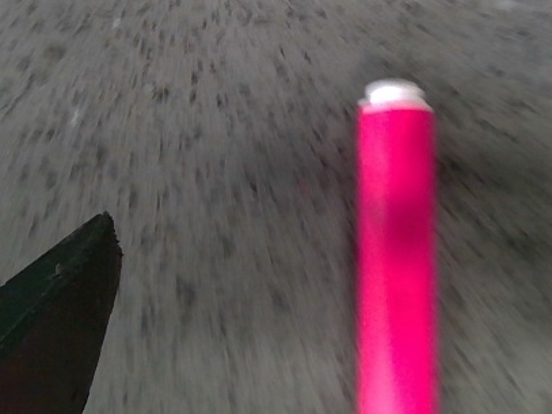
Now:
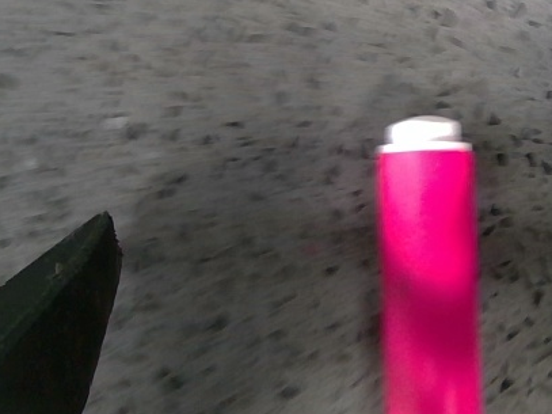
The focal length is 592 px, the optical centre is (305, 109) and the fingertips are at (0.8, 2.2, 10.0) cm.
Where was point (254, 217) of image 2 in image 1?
[257, 166]
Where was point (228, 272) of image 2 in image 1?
[235, 210]
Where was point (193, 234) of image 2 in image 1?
[206, 180]
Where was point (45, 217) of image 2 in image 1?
[85, 166]
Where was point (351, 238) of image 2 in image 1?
[336, 185]
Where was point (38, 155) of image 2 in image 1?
[80, 112]
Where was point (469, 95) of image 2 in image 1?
[434, 72]
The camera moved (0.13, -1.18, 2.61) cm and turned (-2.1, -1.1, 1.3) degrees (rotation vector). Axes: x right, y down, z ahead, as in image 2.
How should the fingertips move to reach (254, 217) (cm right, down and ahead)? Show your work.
In image 1: (257, 166)
Lens distortion: small
With the camera's turn undone = (257, 166) rotated by (2.1, 1.1, -1.3) degrees = (270, 145)
Shift in y = 145 - 217 = -72 px
Pixels from centre = 145 - 109 = 36 px
Depth = (focal length * move down - pixels from centre * move ahead) / shift = (592 * (-1.18) - 36 * 2.61) / (-72) = (-698.56 - 93.96) / (-72) = -792.52 / (-72) = 11.0 cm
Right of the camera = (x - centre x) * depth / focal length = (254 - 305) * 11.0 / 592 = -0.9 cm
Down from the camera = (y - centre y) * depth / focal length = (217 - 109) * 11.0 / 592 = 2.0 cm
Offset = (right, down, depth) - fingertips = (-0.9, 2.0, 11.0) - (0.8, 2.2, 10.0) = (-1.7, -0.2, 1.0) cm
Between the fingers? maybe
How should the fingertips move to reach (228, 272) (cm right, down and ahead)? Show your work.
In image 1: (235, 210)
Lens distortion: small
With the camera's turn undone = (235, 210) rotated by (2.1, 1.1, -1.3) degrees = (249, 189)
Shift in y = 189 - 272 = -83 px
Pixels from centre = 189 - 109 = 80 px
Depth = (focal length * move down - pixels from centre * move ahead) / shift = (592 * (-1.18) - 80 * 2.61) / (-83) = (-698.56 - 208.8) / (-83) = -907.36 / (-83) = 10.9 cm
Right of the camera = (x - centre x) * depth / focal length = (228 - 305) * 10.9 / 592 = -1.4 cm
Down from the camera = (y - centre y) * depth / focal length = (272 - 109) * 10.9 / 592 = 3.0 cm
Offset = (right, down, depth) - fingertips = (-1.4, 3.0, 10.9) - (0.8, 2.2, 10.0) = (-2.2, 0.8, 0.9) cm
Between the fingers? maybe
